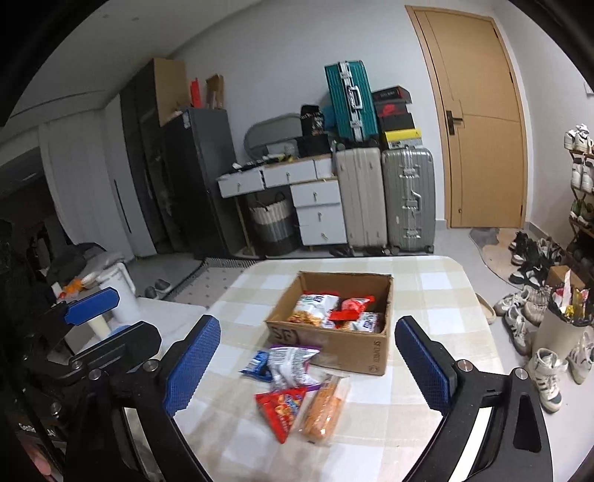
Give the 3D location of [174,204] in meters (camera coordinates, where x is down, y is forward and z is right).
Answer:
(-0.633, 2.331, -1.608)

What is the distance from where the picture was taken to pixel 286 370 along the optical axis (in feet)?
1.149

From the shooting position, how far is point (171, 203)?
91.69 inches

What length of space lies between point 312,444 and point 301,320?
232 millimetres

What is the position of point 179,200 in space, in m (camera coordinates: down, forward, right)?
(-0.649, 2.208, -1.449)

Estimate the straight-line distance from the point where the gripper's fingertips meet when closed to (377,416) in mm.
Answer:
288

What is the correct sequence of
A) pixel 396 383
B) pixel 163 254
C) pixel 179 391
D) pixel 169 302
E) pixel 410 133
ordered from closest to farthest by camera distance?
pixel 179 391 < pixel 396 383 < pixel 169 302 < pixel 410 133 < pixel 163 254

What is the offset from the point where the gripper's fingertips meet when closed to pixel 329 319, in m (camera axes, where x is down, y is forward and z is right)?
(0.088, 0.318, 0.041)

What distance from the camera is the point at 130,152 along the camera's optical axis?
2.183 m

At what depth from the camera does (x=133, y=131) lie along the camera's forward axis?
79.62 inches

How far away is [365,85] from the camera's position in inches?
51.68

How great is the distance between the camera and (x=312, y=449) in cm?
25.5

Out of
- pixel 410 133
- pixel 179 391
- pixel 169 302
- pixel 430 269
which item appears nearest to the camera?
pixel 179 391

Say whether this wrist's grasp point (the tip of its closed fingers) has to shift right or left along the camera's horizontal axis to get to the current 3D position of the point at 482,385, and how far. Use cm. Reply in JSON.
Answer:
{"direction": "right", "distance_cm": 6.0}

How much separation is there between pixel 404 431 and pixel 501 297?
4.596 ft

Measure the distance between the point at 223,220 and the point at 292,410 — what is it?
7.003ft

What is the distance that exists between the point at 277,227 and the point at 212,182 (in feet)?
2.677

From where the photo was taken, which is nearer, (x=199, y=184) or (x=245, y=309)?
(x=245, y=309)

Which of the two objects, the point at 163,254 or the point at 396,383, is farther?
the point at 163,254

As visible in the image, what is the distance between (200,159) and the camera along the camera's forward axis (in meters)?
1.881

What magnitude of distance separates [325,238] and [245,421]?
176.7cm

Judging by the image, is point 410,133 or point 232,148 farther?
point 232,148

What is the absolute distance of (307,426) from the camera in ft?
0.889

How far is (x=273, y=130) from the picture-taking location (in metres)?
2.024

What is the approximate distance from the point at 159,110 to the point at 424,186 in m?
2.856

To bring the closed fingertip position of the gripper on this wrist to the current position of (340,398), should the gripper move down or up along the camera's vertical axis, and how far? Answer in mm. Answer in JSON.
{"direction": "down", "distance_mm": 185}

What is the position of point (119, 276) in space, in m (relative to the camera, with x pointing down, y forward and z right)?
(0.090, 0.804, -0.899)
